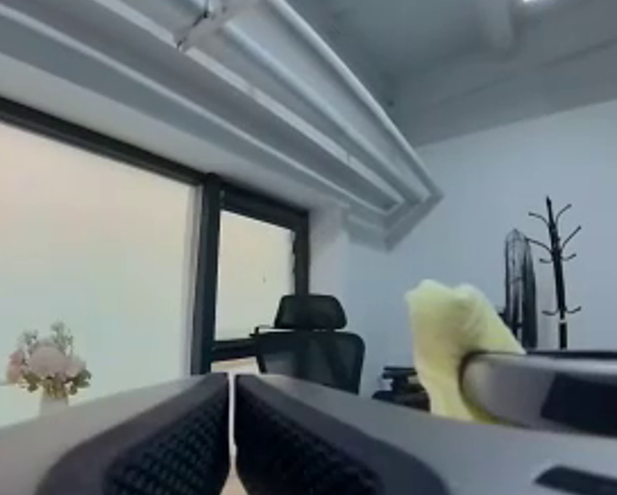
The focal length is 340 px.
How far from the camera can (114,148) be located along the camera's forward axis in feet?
4.071

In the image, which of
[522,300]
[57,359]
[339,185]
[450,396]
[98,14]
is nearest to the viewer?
[450,396]

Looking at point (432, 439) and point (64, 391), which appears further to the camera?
point (64, 391)

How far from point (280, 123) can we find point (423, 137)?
1990mm

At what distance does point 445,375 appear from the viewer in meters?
0.171

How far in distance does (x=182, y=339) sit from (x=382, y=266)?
1977 millimetres

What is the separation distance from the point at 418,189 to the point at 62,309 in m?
2.615

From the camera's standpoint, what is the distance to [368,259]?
9.295ft

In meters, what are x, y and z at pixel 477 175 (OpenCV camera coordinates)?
(1.463, -0.578, 2.865)

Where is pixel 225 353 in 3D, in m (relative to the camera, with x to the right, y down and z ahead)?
(-0.414, 0.558, 1.726)

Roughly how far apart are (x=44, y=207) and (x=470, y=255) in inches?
115.30

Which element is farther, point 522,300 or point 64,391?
point 522,300

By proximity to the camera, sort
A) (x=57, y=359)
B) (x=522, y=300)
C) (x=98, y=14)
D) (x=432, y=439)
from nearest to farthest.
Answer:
1. (x=432, y=439)
2. (x=57, y=359)
3. (x=98, y=14)
4. (x=522, y=300)

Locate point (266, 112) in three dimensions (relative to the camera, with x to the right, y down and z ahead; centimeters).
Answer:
(-18.6, -64.8, 155.4)

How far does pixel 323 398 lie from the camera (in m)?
0.101

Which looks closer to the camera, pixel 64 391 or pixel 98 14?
pixel 64 391

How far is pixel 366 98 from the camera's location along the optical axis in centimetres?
148.8

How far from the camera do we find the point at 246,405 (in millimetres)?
105

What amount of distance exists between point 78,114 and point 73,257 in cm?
56.2

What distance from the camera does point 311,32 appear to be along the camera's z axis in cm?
107.7

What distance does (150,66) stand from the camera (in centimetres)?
107.1

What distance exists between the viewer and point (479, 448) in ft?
0.217

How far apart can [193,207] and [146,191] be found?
0.946ft
